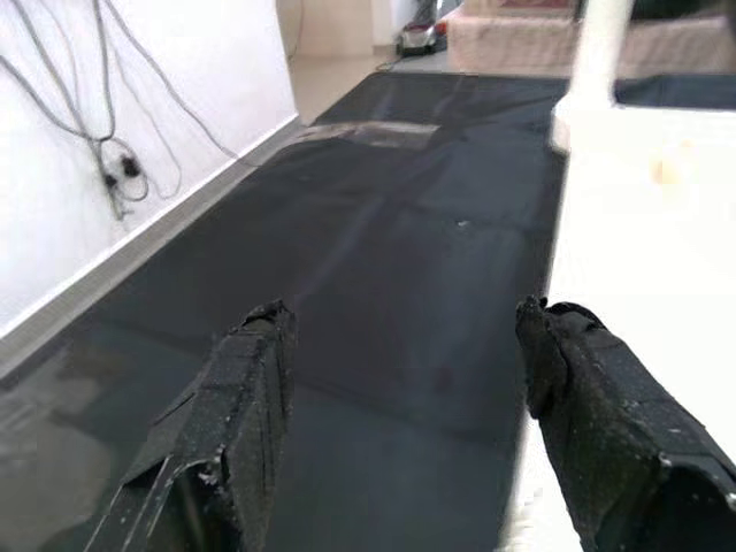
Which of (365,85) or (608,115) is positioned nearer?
(608,115)

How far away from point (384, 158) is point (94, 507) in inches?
13.65

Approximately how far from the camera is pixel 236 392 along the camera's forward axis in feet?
0.22

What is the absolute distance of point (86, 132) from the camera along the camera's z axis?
1357 millimetres

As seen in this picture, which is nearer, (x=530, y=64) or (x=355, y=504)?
(x=355, y=504)

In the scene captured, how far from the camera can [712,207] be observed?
301 mm

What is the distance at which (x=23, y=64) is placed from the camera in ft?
3.88

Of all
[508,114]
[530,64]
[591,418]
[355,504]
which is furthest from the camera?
[530,64]

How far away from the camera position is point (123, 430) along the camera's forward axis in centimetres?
23.5

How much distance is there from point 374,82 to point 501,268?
1.397 ft

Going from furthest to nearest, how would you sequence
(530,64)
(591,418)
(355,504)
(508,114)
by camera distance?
(530,64) → (508,114) → (355,504) → (591,418)

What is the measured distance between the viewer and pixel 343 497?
0.652 ft

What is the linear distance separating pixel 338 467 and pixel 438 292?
0.13 meters

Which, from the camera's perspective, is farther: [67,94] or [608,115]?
[67,94]

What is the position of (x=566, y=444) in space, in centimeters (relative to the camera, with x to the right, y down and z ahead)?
(3.4, 3.0, 8.0)

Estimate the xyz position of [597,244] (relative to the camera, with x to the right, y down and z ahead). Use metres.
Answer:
(0.135, -0.015, 0.276)

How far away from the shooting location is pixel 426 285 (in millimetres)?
299

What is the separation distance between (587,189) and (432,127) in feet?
0.68

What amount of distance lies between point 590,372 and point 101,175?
5.358 feet

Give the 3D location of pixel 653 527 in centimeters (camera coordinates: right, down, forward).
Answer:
(3.8, 3.4, 6.2)

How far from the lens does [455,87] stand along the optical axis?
1.913 ft

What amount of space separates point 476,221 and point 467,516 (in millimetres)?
216

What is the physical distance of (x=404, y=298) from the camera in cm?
29.2
